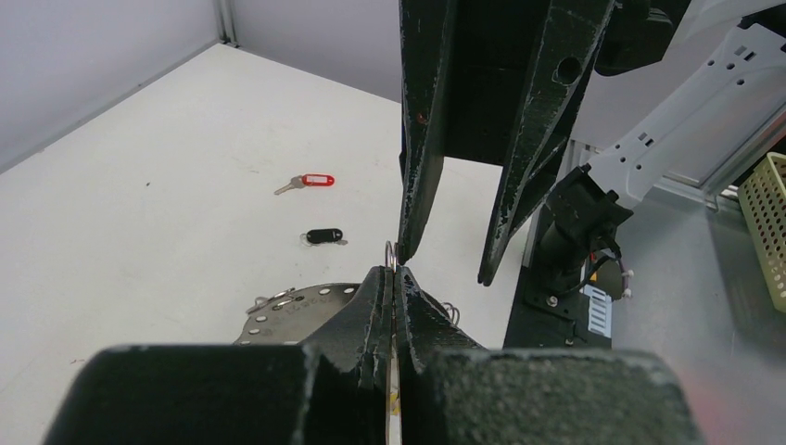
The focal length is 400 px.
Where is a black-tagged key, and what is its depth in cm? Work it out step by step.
Pixel: (324, 236)
Opposite edges: (306, 237), (342, 235)
Size in the image = √((342 - 306)² + (237 - 235)²) = 36 px
True size ≈ 4.7 cm
Distance from the camera = focal length × true size / size in the image = 400 × 4.7 / 36 = 52.2 cm
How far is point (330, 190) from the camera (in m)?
0.59
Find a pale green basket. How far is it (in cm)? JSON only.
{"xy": [765, 232], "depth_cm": 60.1}
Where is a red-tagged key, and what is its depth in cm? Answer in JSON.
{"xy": [310, 181], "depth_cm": 59.3}
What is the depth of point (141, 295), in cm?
44.6
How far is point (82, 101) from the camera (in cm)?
62.3
